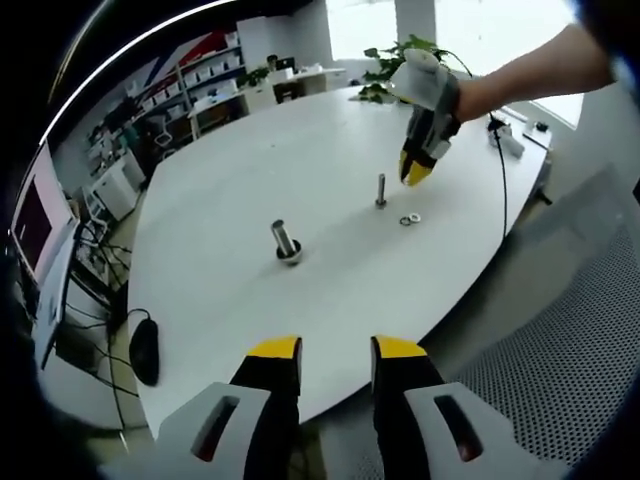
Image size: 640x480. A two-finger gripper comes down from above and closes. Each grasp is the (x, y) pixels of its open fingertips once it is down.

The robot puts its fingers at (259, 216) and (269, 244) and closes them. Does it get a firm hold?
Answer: No

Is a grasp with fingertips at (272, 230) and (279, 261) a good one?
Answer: Yes

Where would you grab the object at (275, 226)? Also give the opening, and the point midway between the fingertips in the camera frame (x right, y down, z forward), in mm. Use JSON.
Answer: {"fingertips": [[266, 252], [303, 232]], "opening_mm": 55, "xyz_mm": [-62, -2, 270]}

